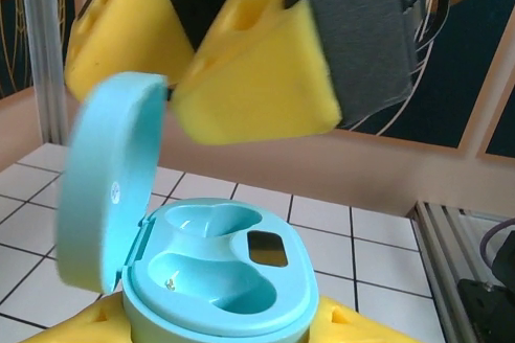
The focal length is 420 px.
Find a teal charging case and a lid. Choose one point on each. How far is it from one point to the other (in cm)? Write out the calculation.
Teal charging case: pixel (215, 274), depth ≈ 8.8 cm
Lid: pixel (115, 144), depth ≈ 6.4 cm
Difference across the image ≈ 3.0 cm
Depth difference = 8.8 − 6.4 = 2.4 cm
Straight-line distance = √(difference across the image² + depth difference²) = √(3.0² + 2.4²) = 3.8 cm
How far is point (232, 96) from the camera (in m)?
0.097
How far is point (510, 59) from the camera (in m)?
0.620
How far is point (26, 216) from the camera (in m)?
0.614
